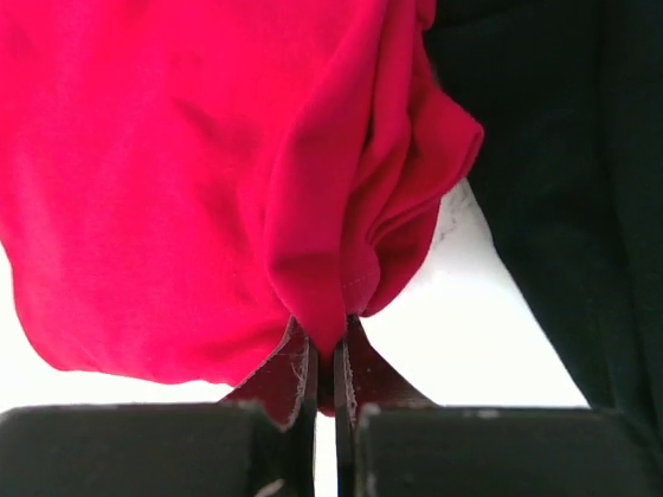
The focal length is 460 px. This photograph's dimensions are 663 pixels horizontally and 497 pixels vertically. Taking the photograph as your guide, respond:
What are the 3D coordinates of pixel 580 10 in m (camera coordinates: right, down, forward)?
(0.058, -0.056, 0.107)

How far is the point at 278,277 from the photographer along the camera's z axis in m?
0.120

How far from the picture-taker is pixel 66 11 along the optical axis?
0.154 meters

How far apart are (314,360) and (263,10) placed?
0.320 feet

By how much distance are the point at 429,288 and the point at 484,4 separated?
9.6 centimetres

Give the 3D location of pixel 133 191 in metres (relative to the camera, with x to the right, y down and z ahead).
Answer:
(-0.071, -0.020, 0.165)

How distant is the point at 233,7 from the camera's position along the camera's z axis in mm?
134

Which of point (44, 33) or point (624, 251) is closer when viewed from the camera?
point (624, 251)

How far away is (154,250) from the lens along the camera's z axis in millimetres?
167

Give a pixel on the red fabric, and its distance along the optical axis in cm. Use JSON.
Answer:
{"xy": [195, 144], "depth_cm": 15.1}

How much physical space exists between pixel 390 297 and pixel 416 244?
19 millimetres

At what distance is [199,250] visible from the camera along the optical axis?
160mm

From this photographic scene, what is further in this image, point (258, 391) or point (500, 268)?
point (500, 268)

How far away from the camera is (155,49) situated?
0.148 metres

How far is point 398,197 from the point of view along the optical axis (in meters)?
0.133

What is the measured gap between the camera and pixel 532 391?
0.177 m

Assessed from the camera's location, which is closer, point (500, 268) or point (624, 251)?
point (624, 251)

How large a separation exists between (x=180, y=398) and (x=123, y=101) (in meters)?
0.157
